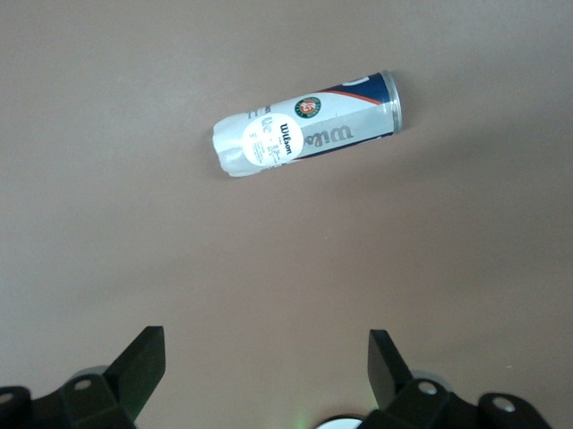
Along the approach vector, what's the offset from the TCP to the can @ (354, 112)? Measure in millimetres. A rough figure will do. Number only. 230
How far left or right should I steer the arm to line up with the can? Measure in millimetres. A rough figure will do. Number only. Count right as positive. +82
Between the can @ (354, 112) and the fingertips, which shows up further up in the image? the can @ (354, 112)
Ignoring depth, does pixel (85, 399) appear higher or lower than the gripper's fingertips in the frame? lower
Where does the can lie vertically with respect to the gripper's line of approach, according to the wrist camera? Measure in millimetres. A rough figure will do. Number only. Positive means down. -159
